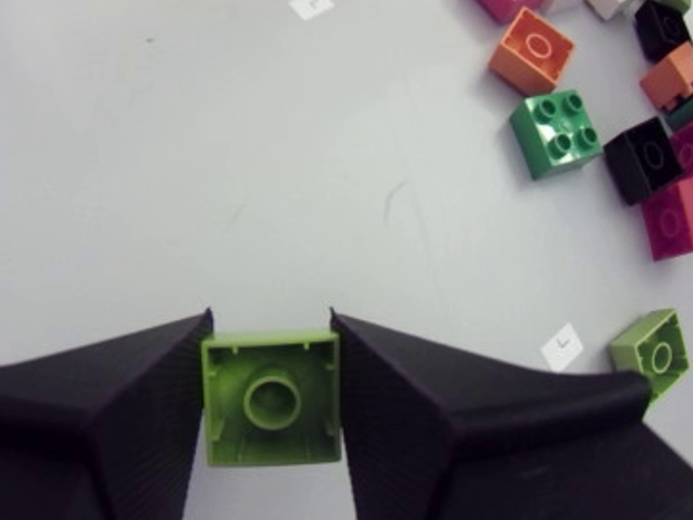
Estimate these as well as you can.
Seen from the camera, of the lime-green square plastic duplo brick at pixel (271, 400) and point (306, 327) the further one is point (306, 327).
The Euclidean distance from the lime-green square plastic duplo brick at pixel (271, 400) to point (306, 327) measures 0.070 m.
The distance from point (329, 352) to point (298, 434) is 0.022 m.
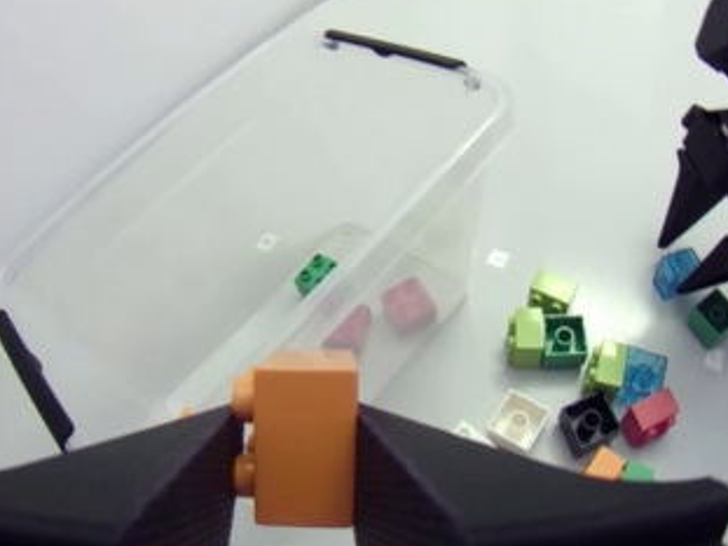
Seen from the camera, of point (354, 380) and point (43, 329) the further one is point (43, 329).
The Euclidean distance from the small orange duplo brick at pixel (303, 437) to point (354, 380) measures 0.015 m.
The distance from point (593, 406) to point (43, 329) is 0.352 m.
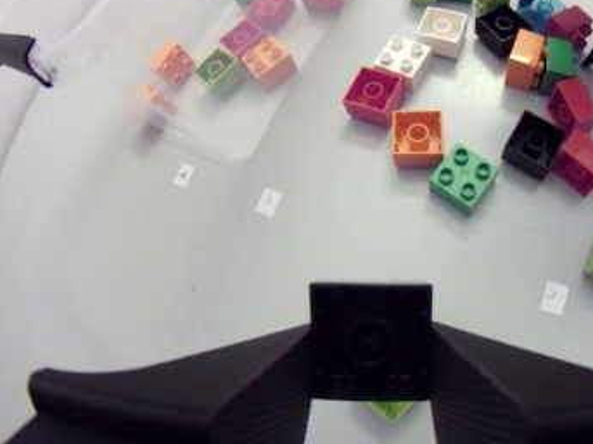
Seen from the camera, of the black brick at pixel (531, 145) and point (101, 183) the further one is point (101, 183).
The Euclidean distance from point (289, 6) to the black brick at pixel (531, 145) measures 0.185 m.
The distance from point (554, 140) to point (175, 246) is 0.279 m.
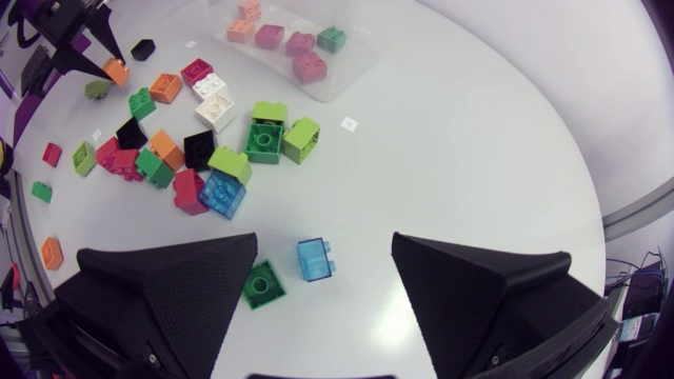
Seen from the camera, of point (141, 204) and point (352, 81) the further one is point (352, 81).
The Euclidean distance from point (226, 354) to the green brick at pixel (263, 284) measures 0.081 m.
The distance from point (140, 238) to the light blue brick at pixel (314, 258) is 0.176 m.
